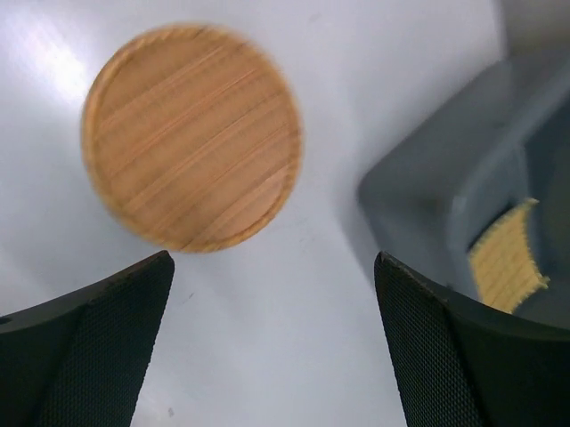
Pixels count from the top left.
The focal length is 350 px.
> Report the depth value at the round woven disc. Use cm.
~29.1 centimetres
> Planning a pinch grasp on the round woven disc: how wide is it (cm)?
~18.0 centimetres
